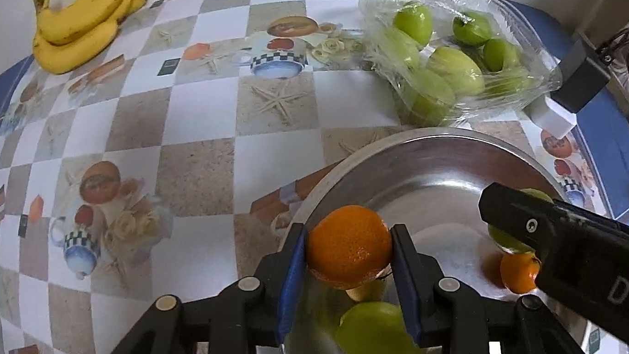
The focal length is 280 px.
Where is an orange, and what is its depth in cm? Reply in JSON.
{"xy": [349, 246], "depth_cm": 10.2}
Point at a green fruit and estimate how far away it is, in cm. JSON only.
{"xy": [372, 334], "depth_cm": 12.5}
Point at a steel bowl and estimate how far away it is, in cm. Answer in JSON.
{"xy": [425, 180], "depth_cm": 19.9}
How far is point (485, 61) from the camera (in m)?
0.272
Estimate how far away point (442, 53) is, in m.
0.227
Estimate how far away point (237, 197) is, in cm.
18.5
